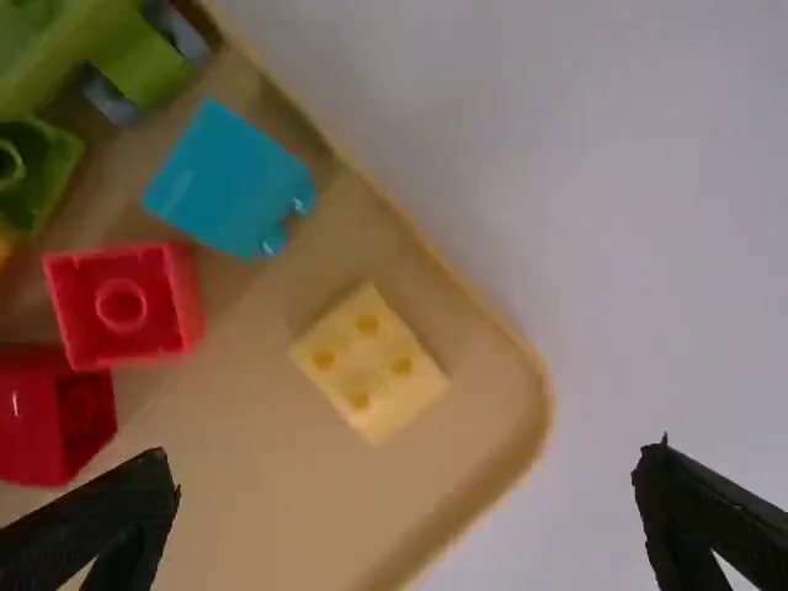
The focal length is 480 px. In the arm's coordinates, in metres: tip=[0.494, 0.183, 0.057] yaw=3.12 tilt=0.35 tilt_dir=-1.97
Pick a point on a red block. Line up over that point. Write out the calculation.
Red block: at (122, 308)
Going straight down, the gripper lands at: (382, 388)
Offset right in the image ~ -0.074 m
Offset up in the image ~ 0.026 m
Image right, in the arm's axes = (cos(yaw), sin(yaw)) = (cos(3.12), sin(3.12)) = (-1.000, 0.022)
Image up, in the arm's axes = (-sin(yaw), cos(yaw)) = (-0.022, -1.000)
Move = offset right * image right + offset up * image up = -0.074 * (-1.000, 0.022) + 0.026 * (-0.022, -1.000) = (0.073, -0.028) m
New position = tip + move = (0.494, 0.183) + (0.073, -0.028) = (0.567, 0.155) m
Distance to move = sqrt(0.073**2 + (-0.028)**2) = 0.078 m
Lined up before the move (within 0.02 m)? 0.078 >= 0.02, so no
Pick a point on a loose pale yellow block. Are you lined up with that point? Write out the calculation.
Loose pale yellow block: at (369, 363)
Going straight down, the gripper lands at: (382, 388)
Offset right in the image ~ -0.003 m
Offset up in the image ~ 0.008 m
Image right, in the arm's axes = (cos(yaw), sin(yaw)) = (cos(3.12), sin(3.12)) = (-1.000, 0.022)
Image up, in the arm's axes = (-sin(yaw), cos(yaw)) = (-0.022, -1.000)
Move = offset right * image right + offset up * image up = -0.003 * (-1.000, 0.022) + 0.008 * (-0.022, -1.000) = (0.003, -0.008) m
New position = tip + move = (0.494, 0.183) + (0.003, -0.008) = (0.497, 0.175) m
Distance to move = sqrt(0.003**2 + (-0.008)**2) = 0.009 m
Lined up (within 0.02 m)? 0.009 < 0.02, so yes
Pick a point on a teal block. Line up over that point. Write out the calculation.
Teal block: at (228, 180)
Going straight down, the gripper lands at: (382, 388)
Offset right in the image ~ -0.040 m
Offset up in the image ~ 0.061 m
Image right, in the arm's axes = (cos(yaw), sin(yaw)) = (cos(3.12), sin(3.12)) = (-1.000, 0.022)
Image up, in the arm's axes = (-sin(yaw), cos(yaw)) = (-0.022, -1.000)
Move = offset right * image right + offset up * image up = -0.040 * (-1.000, 0.022) + 0.061 * (-0.022, -1.000) = (0.039, -0.062) m
New position = tip + move = (0.494, 0.183) + (0.039, -0.062) = (0.533, 0.121) m
Distance to move = sqrt(0.039**2 + (-0.062)**2) = 0.073 m
Lined up before the move (within 0.02 m)? 0.073 >= 0.02, so no
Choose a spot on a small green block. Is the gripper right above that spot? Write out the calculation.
Small green block: at (36, 185)
Going straight down, the gripper lands at: (382, 388)
Offset right in the image ~ -0.096 m
Offset up in the image ~ 0.061 m
Image right, in the arm's axes = (cos(yaw), sin(yaw)) = (cos(3.12), sin(3.12)) = (-1.000, 0.022)
Image up, in the arm's axes = (-sin(yaw), cos(yaw)) = (-0.022, -1.000)
Move = offset right * image right + offset up * image up = -0.096 * (-1.000, 0.022) + 0.061 * (-0.022, -1.000) = (0.095, -0.063) m
New position = tip + move = (0.494, 0.183) + (0.095, -0.063) = (0.589, 0.120) m
Distance to move = sqrt(0.095**2 + (-0.063)**2) = 0.114 m
Lined up (within 0.02 m)? 0.114 >= 0.02, so no
